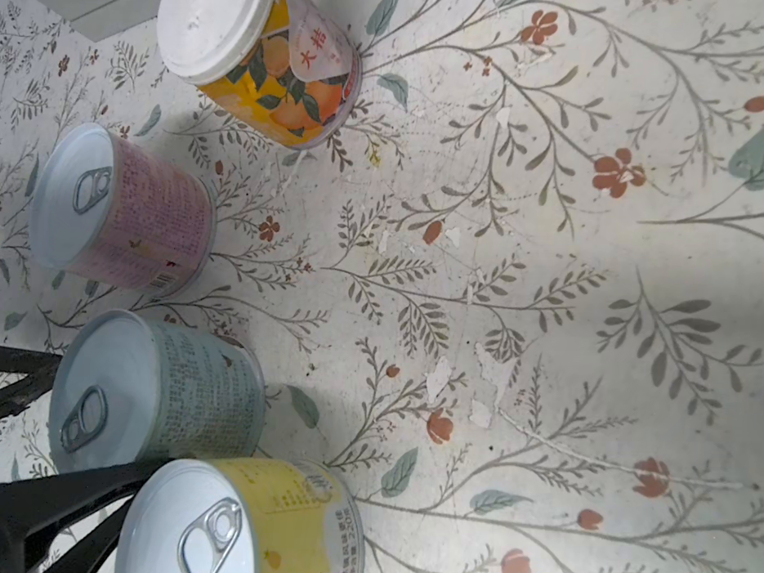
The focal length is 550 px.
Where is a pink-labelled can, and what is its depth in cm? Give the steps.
Position in the image: (119, 209)
Opposite edges: (37, 186), (213, 233)
Span in pixels = √((213 − 37)² + (233 − 186)²) = 182 px
True span ≈ 9.7 cm
Depth = focal length × true span ÷ span in pixels = 550 × 9.7 ÷ 182 = 29.3 cm
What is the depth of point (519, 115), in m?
0.235
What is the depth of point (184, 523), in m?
0.203
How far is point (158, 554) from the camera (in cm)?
20.6
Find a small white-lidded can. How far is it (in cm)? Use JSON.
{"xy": [158, 389], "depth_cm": 22.9}
